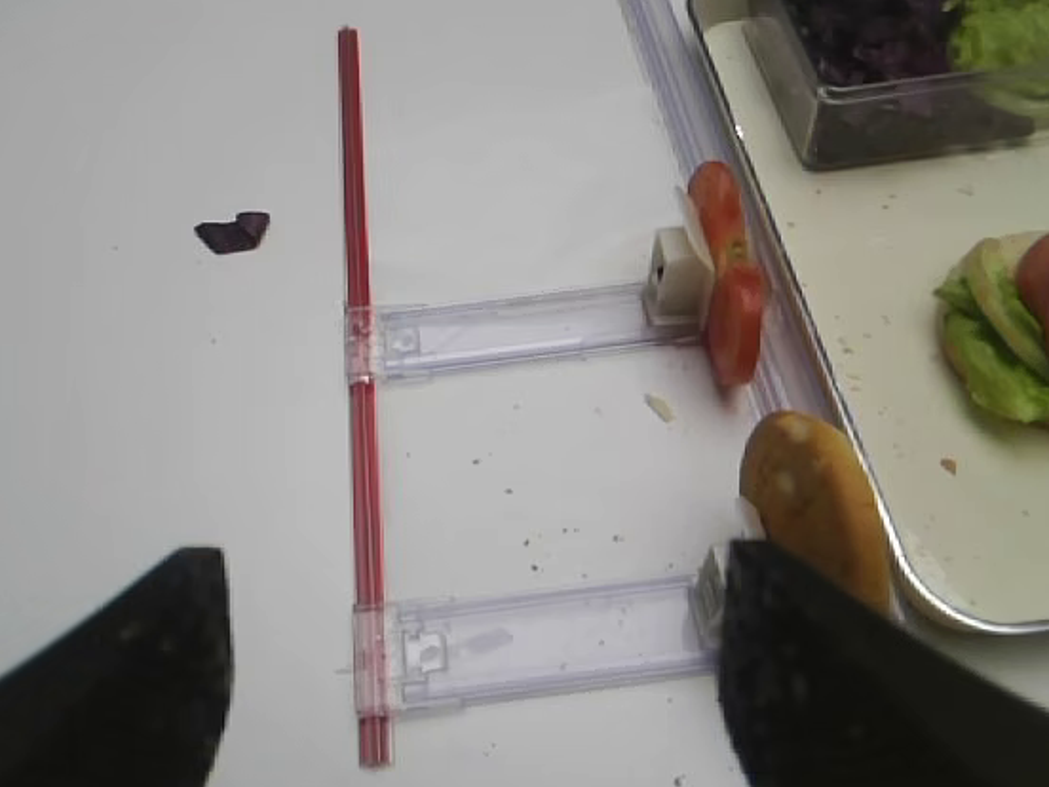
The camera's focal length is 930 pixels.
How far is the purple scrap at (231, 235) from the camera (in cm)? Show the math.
Actual size ≈ 3.3 cm
Endpoints: (201, 243), (268, 226)
Size in the image = √((268 − 201)² + (243 − 226)²) = 69 px
Distance from the camera = focal length × actual size ÷ size in the image = 930 × 3.3 ÷ 69 = 44.5 cm
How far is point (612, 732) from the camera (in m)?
0.31
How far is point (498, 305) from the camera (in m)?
0.42
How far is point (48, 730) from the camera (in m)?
0.07
